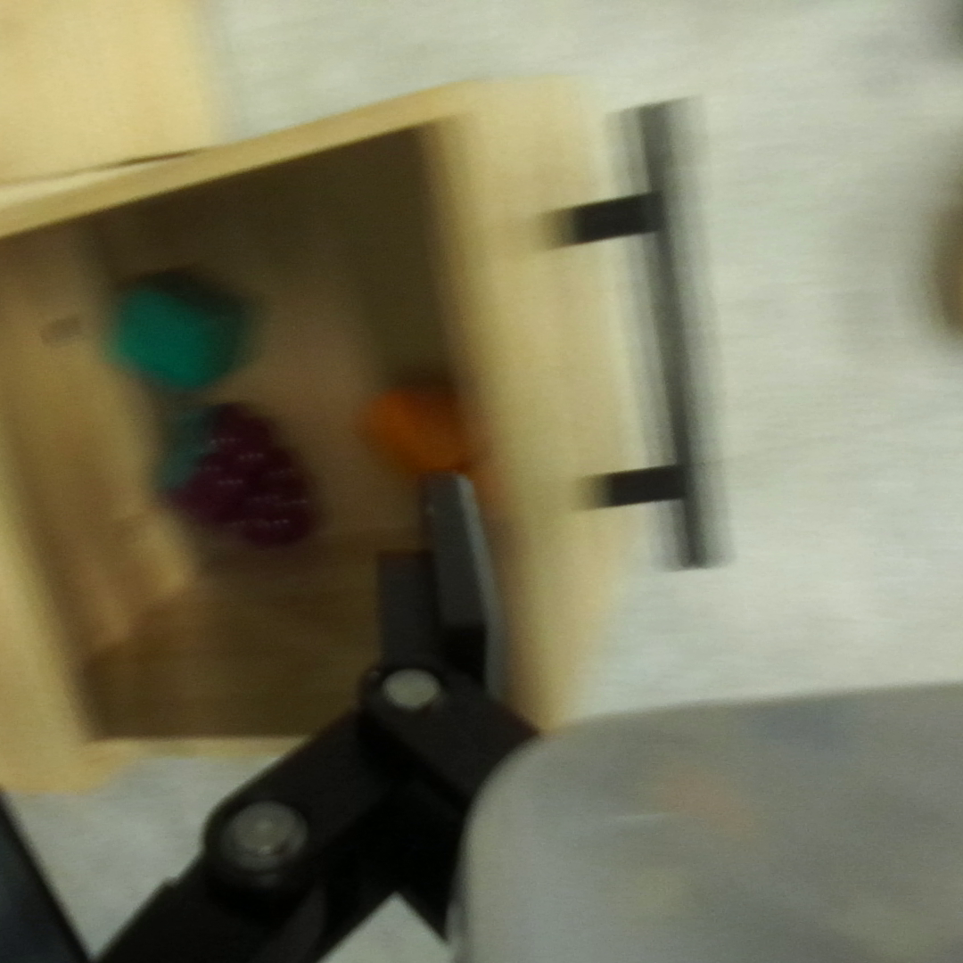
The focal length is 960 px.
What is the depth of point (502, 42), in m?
0.319
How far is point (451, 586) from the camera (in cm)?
11.8
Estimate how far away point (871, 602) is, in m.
0.347
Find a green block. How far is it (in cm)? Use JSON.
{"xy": [177, 330], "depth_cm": 34.6}
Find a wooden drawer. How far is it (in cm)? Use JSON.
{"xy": [539, 358], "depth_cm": 21.9}
